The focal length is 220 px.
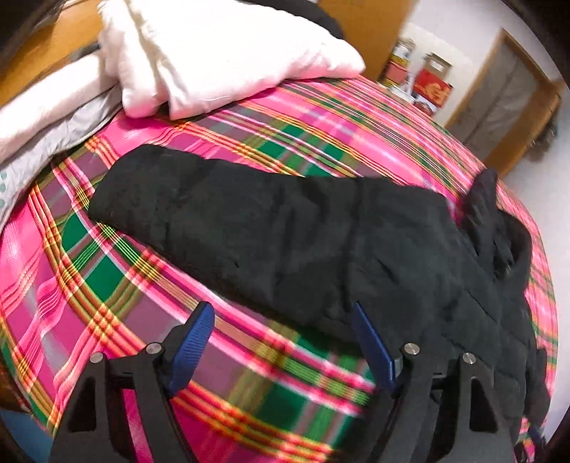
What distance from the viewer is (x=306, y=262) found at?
157mm

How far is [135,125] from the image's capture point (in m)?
0.262

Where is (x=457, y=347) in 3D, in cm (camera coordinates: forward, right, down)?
(14.1, 16.7, 9.8)

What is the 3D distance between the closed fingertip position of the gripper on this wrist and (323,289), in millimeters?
34

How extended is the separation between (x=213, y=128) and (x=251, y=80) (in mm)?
139

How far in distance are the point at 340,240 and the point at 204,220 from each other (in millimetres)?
108

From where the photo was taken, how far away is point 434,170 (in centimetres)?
39.5

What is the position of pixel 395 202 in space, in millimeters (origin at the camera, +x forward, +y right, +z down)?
(160, 93, -34)

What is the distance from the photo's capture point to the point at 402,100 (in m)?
0.711

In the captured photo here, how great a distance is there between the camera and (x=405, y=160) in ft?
1.211

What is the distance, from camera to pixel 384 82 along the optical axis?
1.583 m

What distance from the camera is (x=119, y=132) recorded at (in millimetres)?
247

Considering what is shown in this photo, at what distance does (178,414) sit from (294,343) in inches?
4.40

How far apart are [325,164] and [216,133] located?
0.542 feet

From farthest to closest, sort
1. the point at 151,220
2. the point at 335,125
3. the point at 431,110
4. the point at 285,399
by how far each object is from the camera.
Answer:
1. the point at 431,110
2. the point at 335,125
3. the point at 151,220
4. the point at 285,399

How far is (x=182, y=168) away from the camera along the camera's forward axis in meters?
0.192

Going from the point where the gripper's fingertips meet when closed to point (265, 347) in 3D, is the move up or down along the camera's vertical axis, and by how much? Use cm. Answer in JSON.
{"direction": "down", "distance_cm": 4.6}

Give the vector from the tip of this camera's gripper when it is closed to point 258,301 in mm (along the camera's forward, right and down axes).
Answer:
(27, -18, 8)

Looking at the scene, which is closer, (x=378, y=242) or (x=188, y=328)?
(x=188, y=328)

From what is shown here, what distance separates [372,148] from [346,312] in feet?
1.087

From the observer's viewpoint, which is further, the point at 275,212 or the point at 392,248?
the point at 275,212

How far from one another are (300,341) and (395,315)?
0.257 feet

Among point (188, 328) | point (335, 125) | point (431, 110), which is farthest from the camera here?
point (431, 110)

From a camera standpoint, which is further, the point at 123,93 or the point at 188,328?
the point at 123,93

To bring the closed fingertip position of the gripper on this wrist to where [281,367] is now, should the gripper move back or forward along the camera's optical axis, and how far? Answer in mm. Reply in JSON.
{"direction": "forward", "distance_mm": 22}

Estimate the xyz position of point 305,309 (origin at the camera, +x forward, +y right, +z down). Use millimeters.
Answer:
(150, 17, 46)

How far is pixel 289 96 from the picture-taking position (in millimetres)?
403
